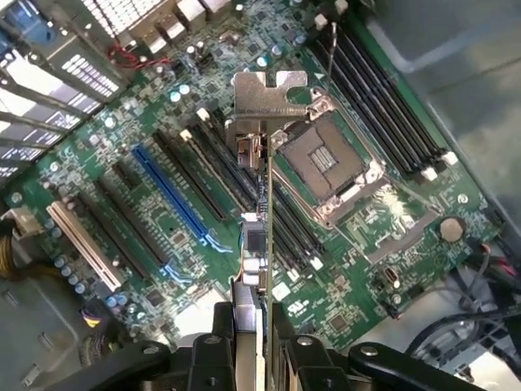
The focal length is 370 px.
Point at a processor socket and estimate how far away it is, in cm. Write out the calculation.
Position in the image: (328, 160)
Endpoints: (289, 191), (361, 132)
Size in the image = sqrt((361 - 289)^2 + (191 - 132)^2) = 93 px
Actual size: about 7.5 cm
Depth = focal length * actual size / size in the image = 370 * 7.5 / 93 = 29.8 cm
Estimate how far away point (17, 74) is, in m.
0.193
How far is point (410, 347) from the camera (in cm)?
27.7
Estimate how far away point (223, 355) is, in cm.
9.8
